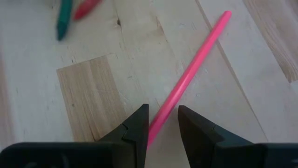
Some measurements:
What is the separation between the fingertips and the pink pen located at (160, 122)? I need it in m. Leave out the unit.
0.012
